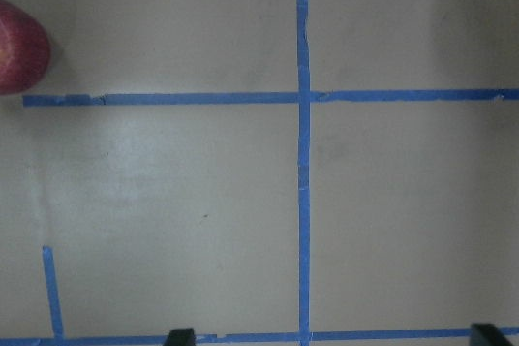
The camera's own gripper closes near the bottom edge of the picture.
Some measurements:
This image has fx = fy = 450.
- Where does the red apple sit, left or right, with respect to the gripper? Return JSON.
- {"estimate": "left"}
- How far forward of the tool tip is the red apple, along the tool axis? Measure in inches. Return JSON.
- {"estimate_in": 7.5}
- how far up or down should you move the gripper, in its own frame, to line up on the red apple? Measure in inches. Return JSON. Count up as positive.
- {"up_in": 5.2}
